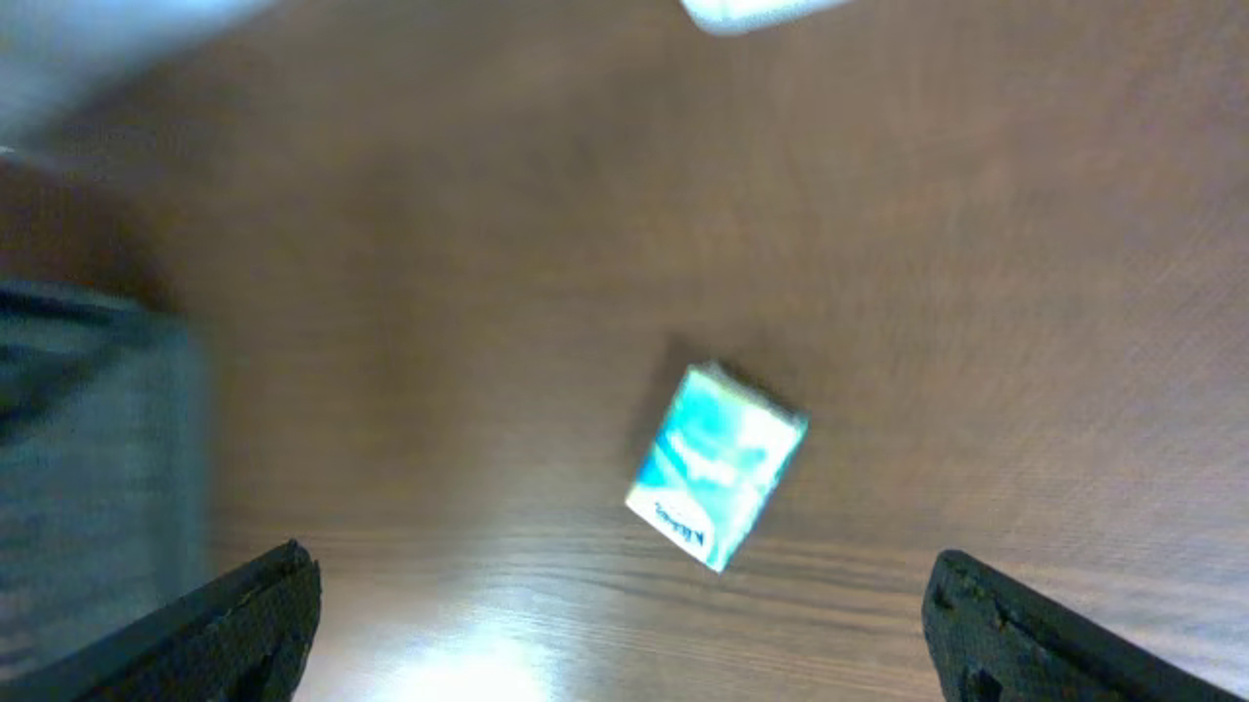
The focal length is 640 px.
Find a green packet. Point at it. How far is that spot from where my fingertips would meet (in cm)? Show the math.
Where the fingertips would meet: at (617, 581), depth ≈ 9.5 cm
Green packet: at (730, 437), depth ≈ 26.2 cm
Ahead = object depth - fingertip depth = 26.2 - 9.5 = 16.7 cm
Right of the fingertips ≈ 4.6 cm
Down from the fingertips ≈ 0.2 cm
Total distance = sqrt(ahead^2 + right^2 + down^2) = sqrt(16.7^2 + 4.6^2 + 0.2^2) = 17.3 cm
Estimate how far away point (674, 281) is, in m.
0.30
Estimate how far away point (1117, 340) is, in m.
0.22
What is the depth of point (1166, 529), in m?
0.22
